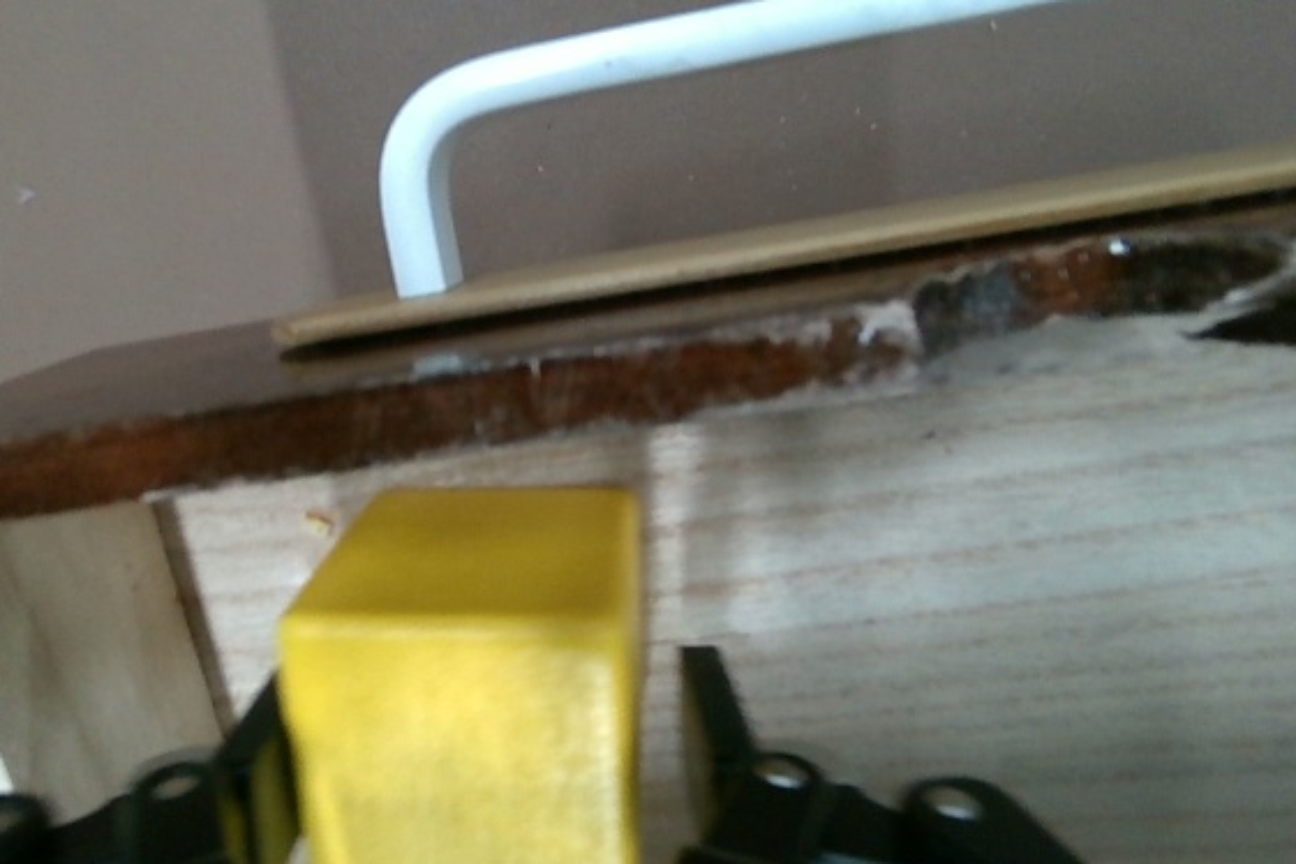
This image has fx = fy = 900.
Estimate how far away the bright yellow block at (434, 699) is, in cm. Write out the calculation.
True size ≈ 4.9 cm
Opposite edges: (282, 699), (636, 699)
Size in the image = 636 - 282 = 354 px
Depth = focal length · true size / size in the image = 900 · 4.9 / 354 = 12.5 cm
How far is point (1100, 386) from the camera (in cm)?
14.9
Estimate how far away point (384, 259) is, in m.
0.27
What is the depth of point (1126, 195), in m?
0.10
